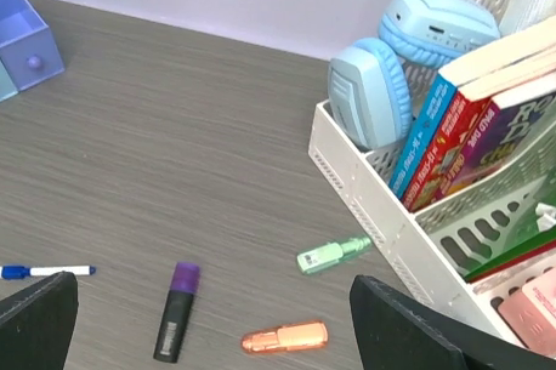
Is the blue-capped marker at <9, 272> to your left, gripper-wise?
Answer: Yep
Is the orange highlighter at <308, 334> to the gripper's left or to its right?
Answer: I'd say right.
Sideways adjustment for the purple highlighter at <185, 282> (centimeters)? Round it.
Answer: It's 4 centimeters to the left.
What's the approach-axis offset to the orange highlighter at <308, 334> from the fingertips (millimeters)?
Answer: Still 136 millimeters.
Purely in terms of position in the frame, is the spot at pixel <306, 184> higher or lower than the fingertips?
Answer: In the frame, the spot at pixel <306, 184> appears higher than the fingertips.
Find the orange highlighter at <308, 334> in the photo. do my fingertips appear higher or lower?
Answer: The fingertips are higher in the photo.
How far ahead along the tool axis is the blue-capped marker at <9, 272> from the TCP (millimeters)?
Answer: Approx. 214 millimeters.
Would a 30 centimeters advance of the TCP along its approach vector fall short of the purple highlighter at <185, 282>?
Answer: Nope
